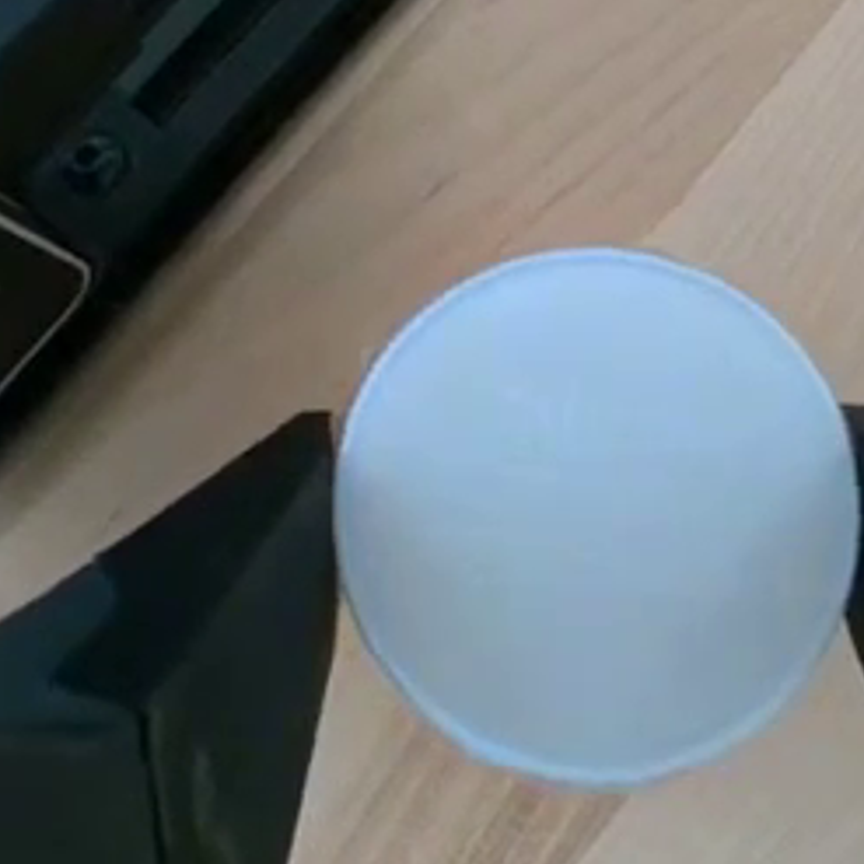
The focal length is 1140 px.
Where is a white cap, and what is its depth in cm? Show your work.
Location: (596, 480)
Endpoints: (598, 250), (598, 785)
Span in the image = 785 - 250 = 535 px
True span ~ 4.3 cm
Distance = focal length * true span / span in the image = 1140 * 4.3 / 535 = 9.2 cm
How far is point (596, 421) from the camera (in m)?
0.095
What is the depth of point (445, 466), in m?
0.095
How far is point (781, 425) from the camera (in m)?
0.095
